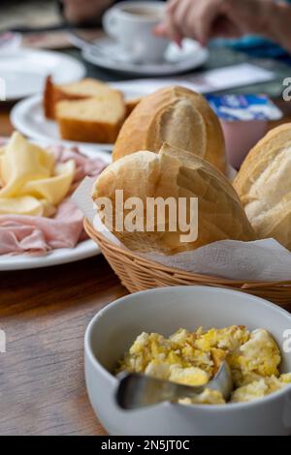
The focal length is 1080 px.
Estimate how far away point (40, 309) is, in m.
0.855
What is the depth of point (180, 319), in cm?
78.0
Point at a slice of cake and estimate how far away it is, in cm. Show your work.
Location: (70, 93)
Edges: (43, 101), (105, 83)
Span in pixels = sqrt((105 - 43)**2 + (101 - 83)**2) = 65 px
Actual span ~ 7.5 cm
Distance = focal length * actual span / span in pixels = 1080 * 7.5 / 65 = 124.6 cm
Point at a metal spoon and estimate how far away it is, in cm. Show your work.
Location: (166, 389)
Edges: (116, 393), (232, 382)
Span in pixels = sqrt((232 - 116)**2 + (393 - 382)**2) = 117 px
Actual span ~ 7.4 cm
Distance = focal length * actual span / span in pixels = 1080 * 7.4 / 117 = 68.3 cm
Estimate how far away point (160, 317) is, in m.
0.776
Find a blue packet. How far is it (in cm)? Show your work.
Location: (243, 107)
Edges: (209, 103), (281, 112)
Span in pixels = sqrt((281 - 209)**2 + (112 - 103)**2) = 73 px
Actual span ~ 7.2 cm
Distance = focal length * actual span / span in pixels = 1080 * 7.2 / 73 = 106.5 cm
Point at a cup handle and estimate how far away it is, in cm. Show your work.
Location: (111, 22)
Edges: (109, 10), (113, 37)
Span in pixels = sqrt((113 - 109)**2 + (37 - 10)**2) = 27 px
Actual span ~ 3.7 cm
Distance = focal length * actual span / span in pixels = 1080 * 3.7 / 27 = 148.0 cm
